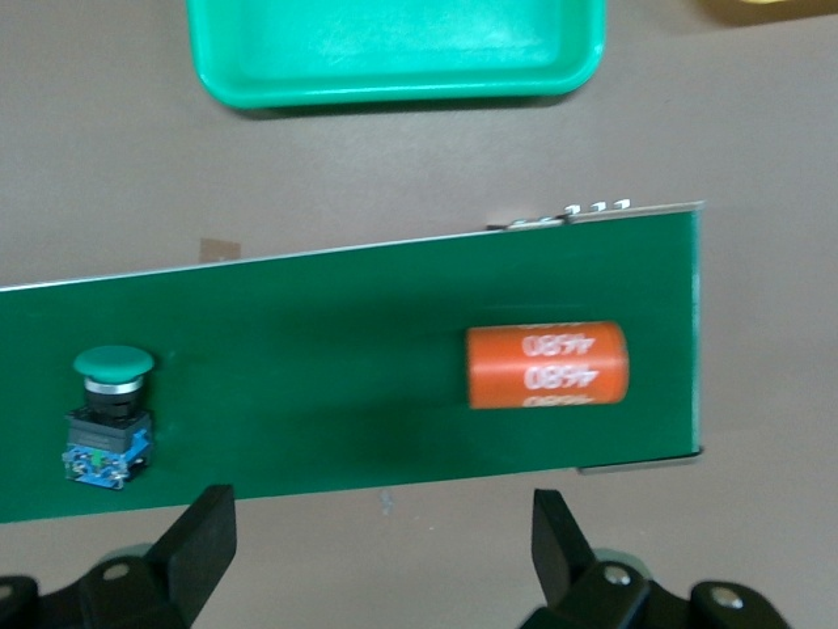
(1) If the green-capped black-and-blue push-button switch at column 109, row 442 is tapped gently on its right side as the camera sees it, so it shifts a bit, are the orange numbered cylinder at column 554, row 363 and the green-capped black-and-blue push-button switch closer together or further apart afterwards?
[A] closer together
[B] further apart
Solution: B
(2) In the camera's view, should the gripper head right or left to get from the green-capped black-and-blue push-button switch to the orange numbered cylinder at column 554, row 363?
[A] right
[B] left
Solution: A
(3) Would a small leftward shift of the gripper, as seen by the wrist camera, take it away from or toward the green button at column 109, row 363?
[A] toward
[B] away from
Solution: A
